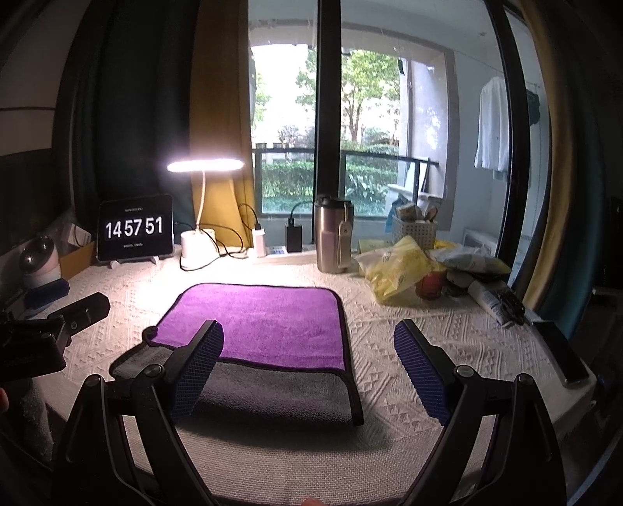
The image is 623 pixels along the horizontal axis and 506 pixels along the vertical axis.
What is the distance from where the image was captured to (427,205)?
2.082 metres

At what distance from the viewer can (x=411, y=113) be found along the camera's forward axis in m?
2.262

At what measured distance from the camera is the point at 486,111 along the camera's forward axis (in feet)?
4.036

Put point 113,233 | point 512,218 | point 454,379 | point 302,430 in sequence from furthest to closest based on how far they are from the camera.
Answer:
point 512,218 > point 113,233 > point 302,430 > point 454,379

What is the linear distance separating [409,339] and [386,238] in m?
0.566

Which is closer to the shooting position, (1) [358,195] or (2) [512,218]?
(2) [512,218]

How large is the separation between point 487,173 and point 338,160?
216.8cm

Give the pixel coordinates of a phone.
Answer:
(560, 354)

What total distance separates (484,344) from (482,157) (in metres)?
1.813

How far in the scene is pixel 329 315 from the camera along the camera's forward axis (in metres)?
0.383

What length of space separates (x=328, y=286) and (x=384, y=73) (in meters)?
2.519

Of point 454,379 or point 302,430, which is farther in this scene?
point 302,430

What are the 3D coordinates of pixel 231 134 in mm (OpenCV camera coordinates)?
(-189, -297, 518)

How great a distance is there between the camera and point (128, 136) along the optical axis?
49.6 centimetres

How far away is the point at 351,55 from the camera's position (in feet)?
5.930

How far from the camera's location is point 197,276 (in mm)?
500

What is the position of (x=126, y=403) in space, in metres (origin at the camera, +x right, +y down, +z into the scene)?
(-0.059, 0.049, 0.050)

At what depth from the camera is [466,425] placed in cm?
4.3
